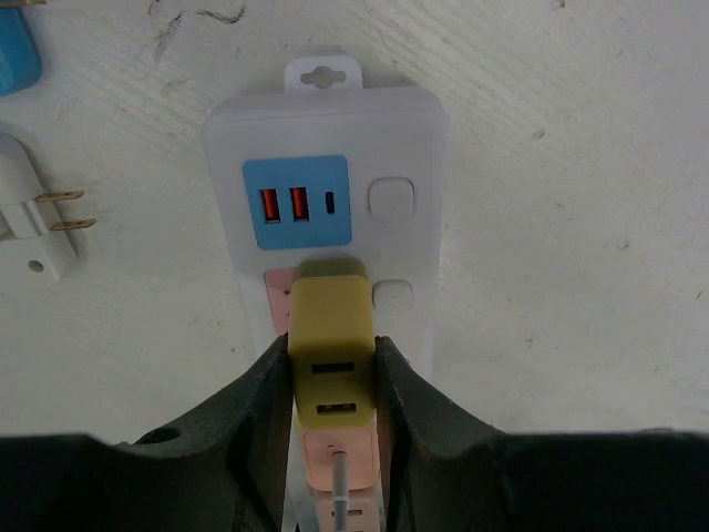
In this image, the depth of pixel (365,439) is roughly 17 centimetres.
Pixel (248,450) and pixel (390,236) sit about 10 centimetres from each other.
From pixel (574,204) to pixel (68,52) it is 21 centimetres.
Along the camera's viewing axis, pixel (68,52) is 15 centimetres out.
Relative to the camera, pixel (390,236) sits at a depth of 15 centimetres.
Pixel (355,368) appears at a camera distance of 13 centimetres.
